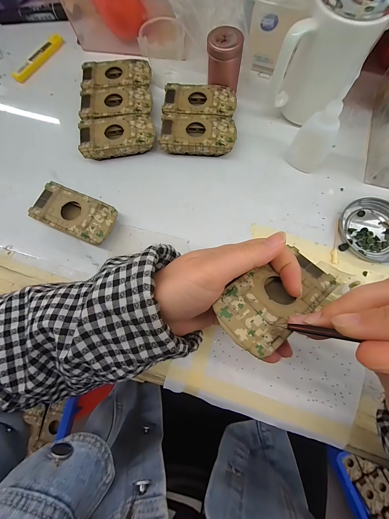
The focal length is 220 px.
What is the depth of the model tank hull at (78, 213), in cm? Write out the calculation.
Opposite edges: (38, 197), (112, 229)
Physical size across the view ≈ 9.8 cm
Size in the image = √((112 - 38)² + (229 - 197)²) = 81 px
Depth = focal length · physical size / size in the image = 220 · 9.8 / 81 = 26.6 cm
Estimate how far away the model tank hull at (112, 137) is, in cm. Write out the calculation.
Opposite edges: (79, 141), (155, 133)
Physical size across the view ≈ 10.2 cm
Size in the image = √((155 - 79)² + (141 - 133)²) = 76 px
Depth = focal length · physical size / size in the image = 220 · 10.2 / 76 = 29.5 cm
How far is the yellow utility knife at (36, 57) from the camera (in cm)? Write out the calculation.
Opposite edges: (15, 80), (61, 36)
Physical size across the view ≈ 10.0 cm
Size in the image = √((61 - 15)² + (80 - 36)²) = 64 px
Depth = focal length · physical size / size in the image = 220 · 10.0 / 64 = 34.4 cm
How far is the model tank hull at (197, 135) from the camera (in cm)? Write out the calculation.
Opposite edges: (159, 133), (236, 138)
Physical size across the view ≈ 10.3 cm
Size in the image = √((236 - 159)² + (138 - 133)²) = 77 px
Depth = focal length · physical size / size in the image = 220 · 10.3 / 77 = 29.4 cm
